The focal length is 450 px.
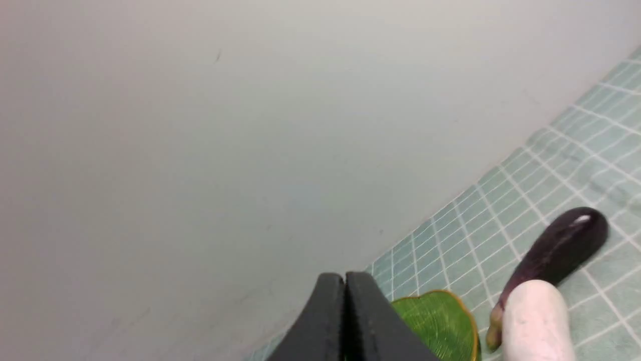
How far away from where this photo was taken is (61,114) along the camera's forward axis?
2.527 ft

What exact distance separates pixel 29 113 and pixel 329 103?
508mm

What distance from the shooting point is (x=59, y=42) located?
0.725m

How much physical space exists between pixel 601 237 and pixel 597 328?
97 mm

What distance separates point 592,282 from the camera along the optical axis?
1.340ft

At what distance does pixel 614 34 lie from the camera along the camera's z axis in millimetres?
683

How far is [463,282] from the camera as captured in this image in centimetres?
57.2

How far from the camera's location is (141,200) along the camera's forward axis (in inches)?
32.91

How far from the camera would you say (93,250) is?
0.884 metres

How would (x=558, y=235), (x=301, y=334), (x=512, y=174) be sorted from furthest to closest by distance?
(x=512, y=174) > (x=558, y=235) > (x=301, y=334)

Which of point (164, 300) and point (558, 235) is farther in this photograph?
point (164, 300)

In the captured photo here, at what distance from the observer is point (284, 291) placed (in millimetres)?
909

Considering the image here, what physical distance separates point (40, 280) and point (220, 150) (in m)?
0.482

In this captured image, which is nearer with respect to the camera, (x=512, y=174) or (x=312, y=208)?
(x=512, y=174)

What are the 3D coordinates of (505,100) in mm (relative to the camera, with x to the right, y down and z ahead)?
(281, -142, 729)

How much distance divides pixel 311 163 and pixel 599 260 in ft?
1.573

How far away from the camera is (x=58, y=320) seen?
3.153ft

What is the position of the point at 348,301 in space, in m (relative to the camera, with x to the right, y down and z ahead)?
(0.004, 0.025, 0.100)

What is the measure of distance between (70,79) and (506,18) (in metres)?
0.696

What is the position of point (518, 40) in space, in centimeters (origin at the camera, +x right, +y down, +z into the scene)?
(28.6, -22.5, 69.4)

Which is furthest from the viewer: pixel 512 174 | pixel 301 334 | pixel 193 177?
pixel 193 177

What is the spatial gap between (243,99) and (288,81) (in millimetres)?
82
